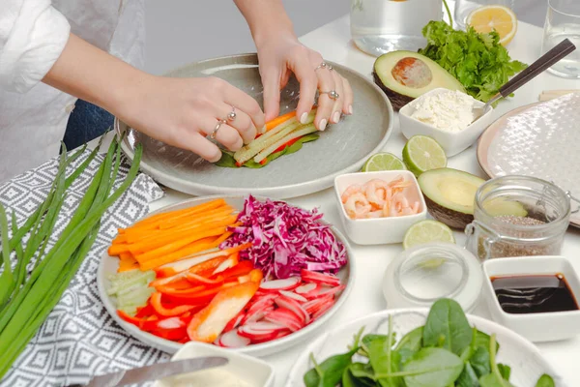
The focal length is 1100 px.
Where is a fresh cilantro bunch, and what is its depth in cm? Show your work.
Location: (471, 58)
Endpoints: (422, 30), (508, 79)
Size in the image = √((508 - 422)² + (79 - 30)²) = 99 px
Physical size ≈ 12.1 cm
Depth = focal length × physical size / size in the image = 1100 × 12.1 / 99 = 134.4 cm
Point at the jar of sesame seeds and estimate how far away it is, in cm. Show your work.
Location: (518, 218)
Endpoints: (465, 230), (570, 206)
Size in the image = √((570 - 465)² + (230 - 206)²) = 108 px
Physical size ≈ 10.5 cm
Depth = focal length × physical size / size in the image = 1100 × 10.5 / 108 = 106.9 cm
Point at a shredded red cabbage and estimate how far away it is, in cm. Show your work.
Location: (286, 239)
Endpoints: (232, 227), (345, 258)
Size in the image = √((345 - 232)² + (258 - 227)²) = 117 px
Physical size ≈ 11.5 cm
Depth = focal length × physical size / size in the image = 1100 × 11.5 / 117 = 108.1 cm
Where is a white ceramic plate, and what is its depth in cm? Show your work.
Location: (285, 168)
Endpoints: (129, 157), (391, 126)
Size in the image = √((391 - 129)² + (157 - 126)²) = 264 px
Physical size ≈ 30.1 cm
Depth = focal length × physical size / size in the image = 1100 × 30.1 / 264 = 125.4 cm
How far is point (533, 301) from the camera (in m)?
1.005
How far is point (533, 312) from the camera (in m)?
0.992
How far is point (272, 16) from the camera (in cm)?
134.9
